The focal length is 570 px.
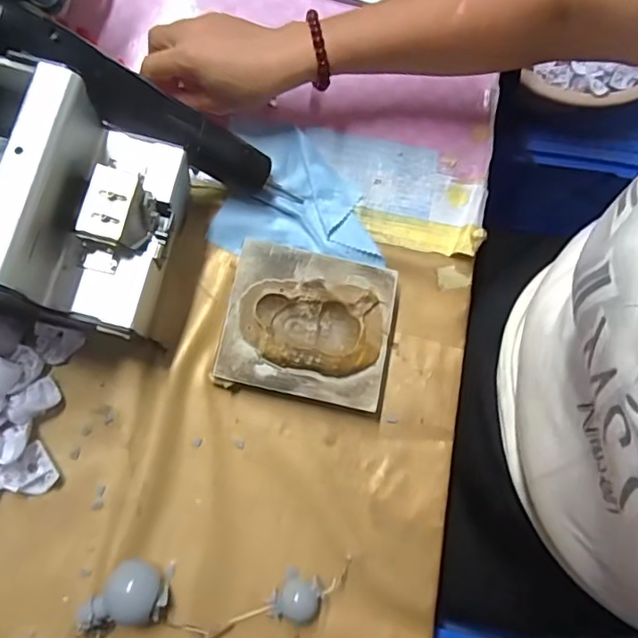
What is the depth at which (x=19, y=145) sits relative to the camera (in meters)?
0.276

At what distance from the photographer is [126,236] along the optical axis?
0.327 m

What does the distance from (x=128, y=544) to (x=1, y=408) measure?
12.5 cm

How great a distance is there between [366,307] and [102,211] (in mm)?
195

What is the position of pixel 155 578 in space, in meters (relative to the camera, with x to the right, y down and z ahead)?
(-0.107, 0.167, 0.374)

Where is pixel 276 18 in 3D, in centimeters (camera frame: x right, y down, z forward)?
(-3.9, -27.3, 49.0)

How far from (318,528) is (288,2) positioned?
43.4cm

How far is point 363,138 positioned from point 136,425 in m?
0.287

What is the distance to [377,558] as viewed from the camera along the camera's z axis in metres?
0.415

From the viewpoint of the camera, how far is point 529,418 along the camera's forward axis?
1.244 feet

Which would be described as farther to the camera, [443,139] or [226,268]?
[443,139]

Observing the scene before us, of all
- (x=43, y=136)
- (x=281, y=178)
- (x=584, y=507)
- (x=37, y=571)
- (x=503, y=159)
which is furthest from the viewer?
(x=503, y=159)

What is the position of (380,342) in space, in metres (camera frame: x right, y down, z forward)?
(0.043, 0.016, 0.414)

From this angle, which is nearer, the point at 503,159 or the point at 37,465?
the point at 37,465

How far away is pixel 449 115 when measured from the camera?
0.486 m

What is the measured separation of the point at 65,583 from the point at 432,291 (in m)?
0.331

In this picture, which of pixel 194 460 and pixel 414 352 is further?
pixel 414 352

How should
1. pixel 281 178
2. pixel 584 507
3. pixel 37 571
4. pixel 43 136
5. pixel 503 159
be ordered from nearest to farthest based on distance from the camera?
pixel 43 136, pixel 584 507, pixel 37 571, pixel 281 178, pixel 503 159

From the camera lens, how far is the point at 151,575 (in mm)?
373

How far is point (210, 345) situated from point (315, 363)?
80mm

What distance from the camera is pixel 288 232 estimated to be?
43.6 centimetres

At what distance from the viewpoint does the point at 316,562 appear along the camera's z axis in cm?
40.8

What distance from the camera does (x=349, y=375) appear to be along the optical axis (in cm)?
40.4
